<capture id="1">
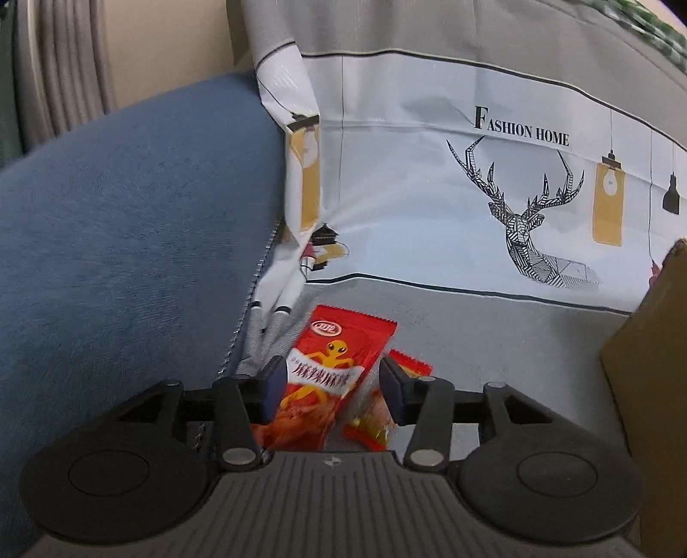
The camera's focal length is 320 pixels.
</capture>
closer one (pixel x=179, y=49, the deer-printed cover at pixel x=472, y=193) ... The deer-printed cover at pixel x=472, y=193
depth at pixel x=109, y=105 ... 488 millimetres
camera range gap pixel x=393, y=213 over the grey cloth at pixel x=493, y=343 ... 122 millimetres
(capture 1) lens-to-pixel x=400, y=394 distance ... 102 millimetres
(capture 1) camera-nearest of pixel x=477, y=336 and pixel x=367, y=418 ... Pixel x=367, y=418
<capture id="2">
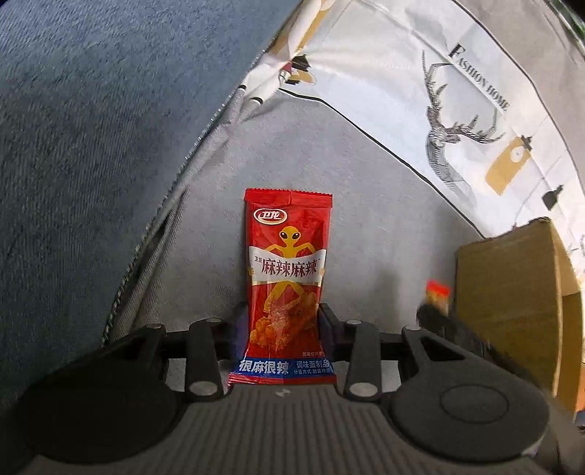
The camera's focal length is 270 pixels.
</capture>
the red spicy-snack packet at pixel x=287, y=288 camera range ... 153 millimetres
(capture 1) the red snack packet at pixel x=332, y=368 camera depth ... 201 millimetres
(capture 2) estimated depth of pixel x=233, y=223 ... 180 millimetres
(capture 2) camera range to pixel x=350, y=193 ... 229 millimetres
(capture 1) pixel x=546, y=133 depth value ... 294 millimetres
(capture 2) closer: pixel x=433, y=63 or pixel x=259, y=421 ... Pixel x=259, y=421
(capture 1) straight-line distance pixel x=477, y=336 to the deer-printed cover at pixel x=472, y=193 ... 189 millimetres
